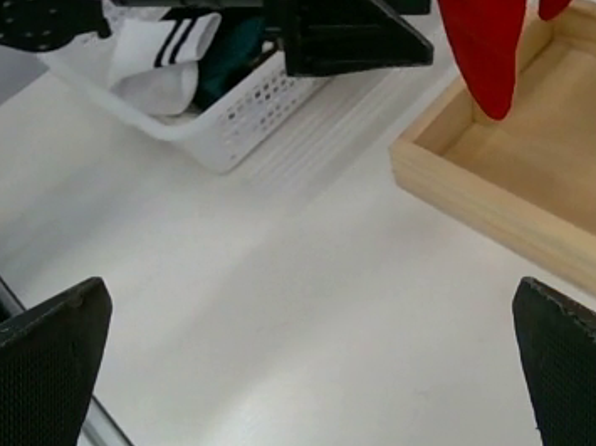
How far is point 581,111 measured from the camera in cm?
56.4

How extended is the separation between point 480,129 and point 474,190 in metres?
0.11

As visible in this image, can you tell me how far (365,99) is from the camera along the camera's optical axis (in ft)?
2.13

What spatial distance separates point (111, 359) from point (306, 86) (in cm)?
30.8

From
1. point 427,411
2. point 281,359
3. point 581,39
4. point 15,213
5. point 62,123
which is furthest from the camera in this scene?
point 62,123

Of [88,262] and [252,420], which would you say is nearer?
[252,420]

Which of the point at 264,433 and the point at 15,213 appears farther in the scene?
the point at 15,213

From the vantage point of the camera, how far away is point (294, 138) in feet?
2.10

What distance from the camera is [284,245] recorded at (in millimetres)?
568

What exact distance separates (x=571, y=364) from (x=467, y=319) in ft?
1.25

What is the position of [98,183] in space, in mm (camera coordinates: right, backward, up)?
(-202, -673, 40)

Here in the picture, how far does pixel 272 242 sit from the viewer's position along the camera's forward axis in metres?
0.57

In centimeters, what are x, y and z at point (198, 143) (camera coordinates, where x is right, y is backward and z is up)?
(-8.3, -56.0, 6.8)

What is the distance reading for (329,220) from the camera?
0.57 m

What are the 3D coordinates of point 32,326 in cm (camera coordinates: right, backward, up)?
(-4.5, -11.3, -1.7)

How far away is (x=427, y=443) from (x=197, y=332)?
0.20m

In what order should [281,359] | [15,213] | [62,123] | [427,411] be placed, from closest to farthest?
[427,411] < [281,359] < [15,213] < [62,123]

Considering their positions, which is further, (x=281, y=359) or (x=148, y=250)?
(x=148, y=250)

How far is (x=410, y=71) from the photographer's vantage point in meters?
0.66

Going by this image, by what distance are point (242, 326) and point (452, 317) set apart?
166 mm

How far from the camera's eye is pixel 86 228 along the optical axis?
0.64 m

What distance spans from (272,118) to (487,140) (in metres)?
0.20

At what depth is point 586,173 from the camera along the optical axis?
52.7 cm
